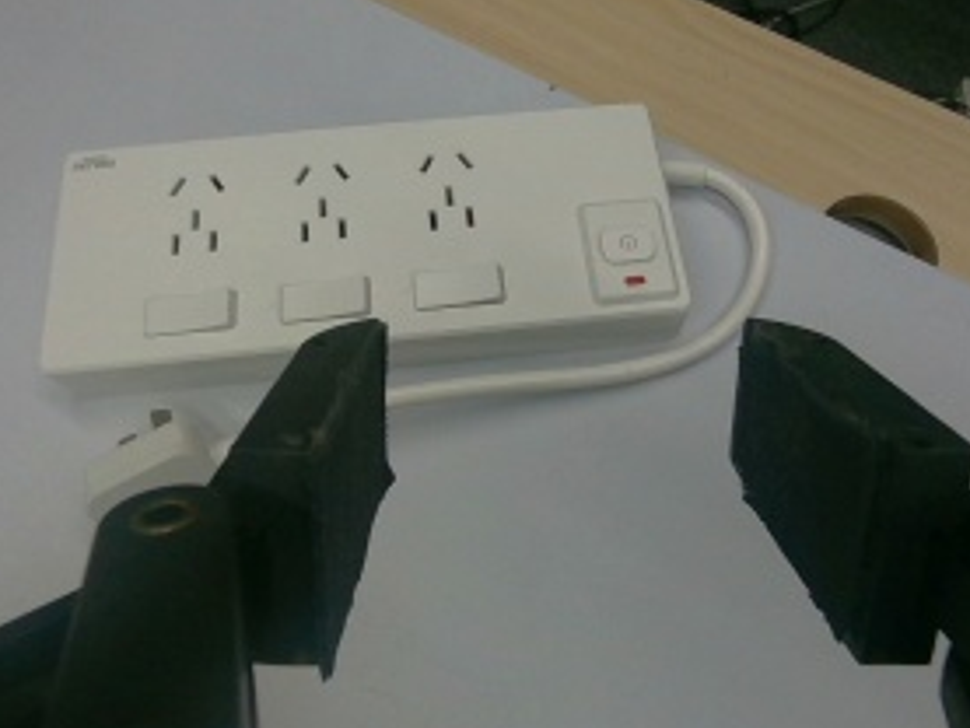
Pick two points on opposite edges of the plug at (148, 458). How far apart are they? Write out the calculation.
Real size ≈ 3.4 cm
Edges: (85, 480), (201, 440)
Size in pixels = √((201 − 85)² + (480 − 440)²) = 123 px
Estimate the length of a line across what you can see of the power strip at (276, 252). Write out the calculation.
Real size ≈ 21.0 cm
Edges: (53, 271), (671, 221)
Size in pixels = √((671 − 53)² + (271 − 221)²) = 620 px
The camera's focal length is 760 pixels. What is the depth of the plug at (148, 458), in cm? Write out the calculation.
Depth = focal length × real size ÷ size in pixels = 760 × 3.4 ÷ 123 = 21.0 cm
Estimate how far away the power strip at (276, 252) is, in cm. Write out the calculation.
Depth = focal length × real size ÷ size in pixels = 760 × 21.0 ÷ 620 = 25.7 cm
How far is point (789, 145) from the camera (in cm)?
33.4
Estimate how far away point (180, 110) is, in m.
0.31
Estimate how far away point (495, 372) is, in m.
0.26
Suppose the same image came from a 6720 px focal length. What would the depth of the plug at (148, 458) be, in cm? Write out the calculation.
Depth = focal length × real size ÷ size in pixels = 6720 × 3.4 ÷ 123 = 185.8 cm
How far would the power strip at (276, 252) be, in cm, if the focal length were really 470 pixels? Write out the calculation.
Depth = focal length × real size ÷ size in pixels = 470 × 21.0 ÷ 620 = 15.9 cm
